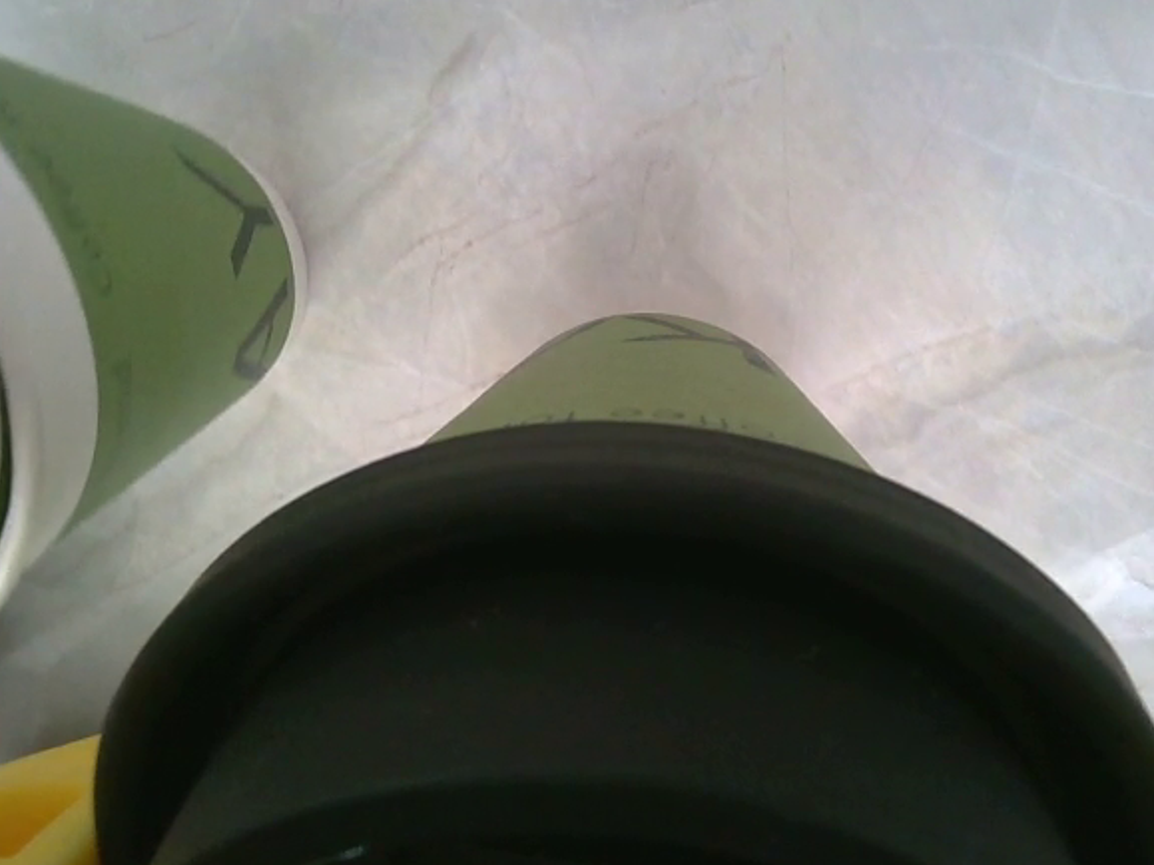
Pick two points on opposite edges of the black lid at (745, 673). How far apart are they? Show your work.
Real size ≈ 7.8 cm
Opposite edges: (130, 673), (1123, 673)
Apparent size = 1123 − 130 = 993 px
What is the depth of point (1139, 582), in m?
0.20
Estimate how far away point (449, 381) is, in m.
0.19
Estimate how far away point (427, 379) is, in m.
0.19
